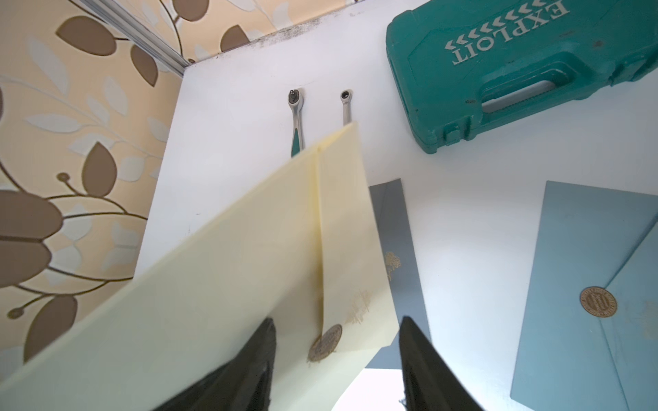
(1) Going by the picture, should the round gold seal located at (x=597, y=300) be shifted right or left to make it more off-centre?
Solution: right
(2) Would nudging the camera rightward bring the round gold seal closer to the middle of the view?
Solution: yes
